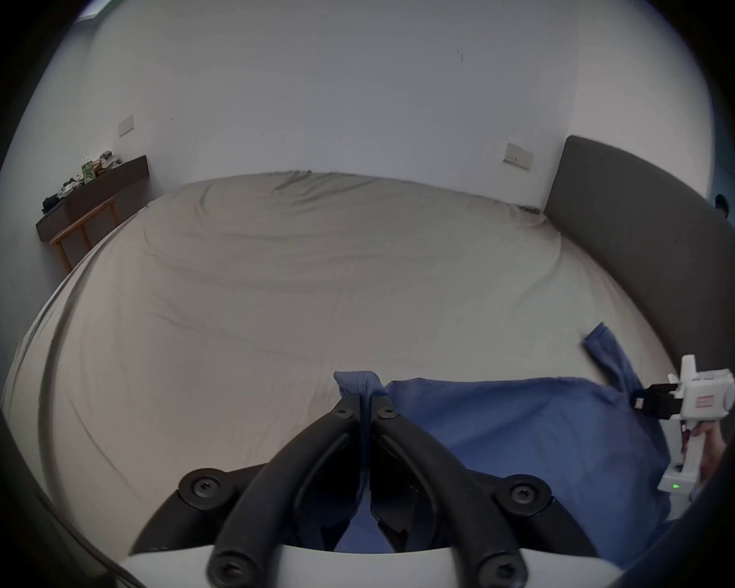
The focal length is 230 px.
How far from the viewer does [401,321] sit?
29.4 centimetres

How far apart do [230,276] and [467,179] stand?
1046 millimetres

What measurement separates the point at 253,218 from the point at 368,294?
38.8 cm

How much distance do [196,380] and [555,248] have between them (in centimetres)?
96.7

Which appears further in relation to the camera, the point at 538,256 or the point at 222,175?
the point at 222,175

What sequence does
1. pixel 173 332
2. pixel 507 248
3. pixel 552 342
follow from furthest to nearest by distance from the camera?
pixel 507 248
pixel 552 342
pixel 173 332

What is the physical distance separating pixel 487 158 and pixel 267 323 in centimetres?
111.9

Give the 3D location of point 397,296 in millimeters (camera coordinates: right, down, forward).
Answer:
(44, 3, 331)

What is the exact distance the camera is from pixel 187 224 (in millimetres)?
476

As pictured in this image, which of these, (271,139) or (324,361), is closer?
(324,361)

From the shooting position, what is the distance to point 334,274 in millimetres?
355

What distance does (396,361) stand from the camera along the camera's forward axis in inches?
9.76

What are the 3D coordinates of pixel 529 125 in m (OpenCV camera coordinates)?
(0.770, -0.806, 0.691)

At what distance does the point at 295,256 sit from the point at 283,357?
0.669 feet

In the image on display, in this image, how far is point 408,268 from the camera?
389 millimetres

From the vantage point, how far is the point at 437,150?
839 mm

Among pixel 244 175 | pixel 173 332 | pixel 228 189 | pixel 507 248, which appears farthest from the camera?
pixel 244 175

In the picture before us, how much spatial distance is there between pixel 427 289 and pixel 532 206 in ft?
3.679

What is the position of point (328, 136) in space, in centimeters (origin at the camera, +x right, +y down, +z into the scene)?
(-16.8, -67.1, 80.5)

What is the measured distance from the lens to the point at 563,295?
38.6 centimetres

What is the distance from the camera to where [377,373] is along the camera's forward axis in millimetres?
234

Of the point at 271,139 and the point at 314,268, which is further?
the point at 271,139

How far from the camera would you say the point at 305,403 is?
200 millimetres
